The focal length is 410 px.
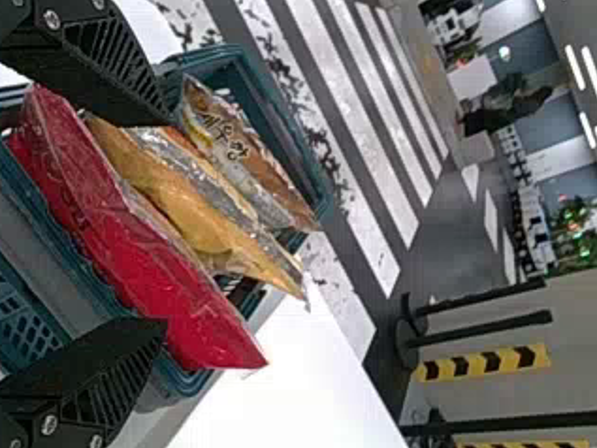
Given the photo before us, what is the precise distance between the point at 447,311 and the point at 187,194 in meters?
3.180

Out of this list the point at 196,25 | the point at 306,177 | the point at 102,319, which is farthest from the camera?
the point at 196,25

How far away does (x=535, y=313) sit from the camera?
2.177 metres

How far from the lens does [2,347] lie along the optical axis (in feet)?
1.005

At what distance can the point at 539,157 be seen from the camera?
12.118 metres

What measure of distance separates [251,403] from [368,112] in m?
3.364

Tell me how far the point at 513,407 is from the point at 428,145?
337.1 centimetres

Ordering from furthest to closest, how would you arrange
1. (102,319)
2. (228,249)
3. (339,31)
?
(339,31) → (228,249) → (102,319)

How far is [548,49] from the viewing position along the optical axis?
1128.2cm

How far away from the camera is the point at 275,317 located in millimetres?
578

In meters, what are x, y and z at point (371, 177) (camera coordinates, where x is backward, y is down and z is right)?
(-3.142, -0.357, 0.568)

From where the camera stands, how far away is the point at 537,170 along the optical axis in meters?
12.239

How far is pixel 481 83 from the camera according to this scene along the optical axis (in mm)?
7834

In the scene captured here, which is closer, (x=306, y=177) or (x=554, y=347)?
(x=306, y=177)

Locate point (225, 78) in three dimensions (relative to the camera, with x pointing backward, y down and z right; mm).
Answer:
(-447, -159, -80)

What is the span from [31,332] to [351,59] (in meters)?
3.820

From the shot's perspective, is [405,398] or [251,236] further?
[405,398]

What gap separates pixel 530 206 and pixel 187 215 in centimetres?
1187.9

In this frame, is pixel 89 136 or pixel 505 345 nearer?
pixel 89 136

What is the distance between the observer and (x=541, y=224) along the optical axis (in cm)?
903.7

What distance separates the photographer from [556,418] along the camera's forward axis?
1.511 m

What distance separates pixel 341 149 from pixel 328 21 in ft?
4.615

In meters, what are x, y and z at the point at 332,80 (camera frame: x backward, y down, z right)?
(-3.128, -1.110, 0.262)
